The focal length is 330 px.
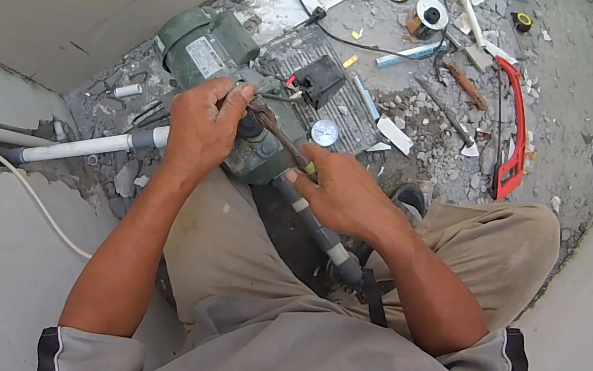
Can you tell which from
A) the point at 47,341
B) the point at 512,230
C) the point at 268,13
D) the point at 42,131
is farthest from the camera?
the point at 268,13

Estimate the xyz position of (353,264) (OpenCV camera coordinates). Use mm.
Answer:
(111, 153, 616)

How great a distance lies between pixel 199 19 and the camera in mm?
544

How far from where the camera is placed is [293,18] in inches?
31.50

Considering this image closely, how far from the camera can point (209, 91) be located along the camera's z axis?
328 millimetres

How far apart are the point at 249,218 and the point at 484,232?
39.8 cm

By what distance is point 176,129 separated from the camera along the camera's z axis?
326mm

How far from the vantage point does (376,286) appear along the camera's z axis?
0.561 metres

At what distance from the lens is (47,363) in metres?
0.222

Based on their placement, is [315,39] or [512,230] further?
[315,39]

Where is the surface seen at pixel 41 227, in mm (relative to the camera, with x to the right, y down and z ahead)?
(-434, 96, 450)

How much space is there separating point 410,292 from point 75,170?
2.587 feet

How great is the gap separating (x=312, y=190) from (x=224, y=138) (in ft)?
0.369

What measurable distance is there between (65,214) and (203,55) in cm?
42.5

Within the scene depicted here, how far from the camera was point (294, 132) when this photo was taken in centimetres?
57.3

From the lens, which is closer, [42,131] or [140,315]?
[140,315]

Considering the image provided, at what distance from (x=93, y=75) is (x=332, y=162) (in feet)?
2.523

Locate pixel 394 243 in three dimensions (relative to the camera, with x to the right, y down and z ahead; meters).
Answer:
(0.104, 0.063, 0.336)

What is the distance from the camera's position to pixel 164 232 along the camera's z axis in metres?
0.330

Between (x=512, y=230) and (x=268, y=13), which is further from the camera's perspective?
(x=268, y=13)

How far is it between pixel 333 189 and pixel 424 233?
1.305 feet

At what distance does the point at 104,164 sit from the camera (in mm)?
755

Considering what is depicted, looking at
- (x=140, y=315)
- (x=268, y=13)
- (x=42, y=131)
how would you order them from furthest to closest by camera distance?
1. (x=268, y=13)
2. (x=42, y=131)
3. (x=140, y=315)
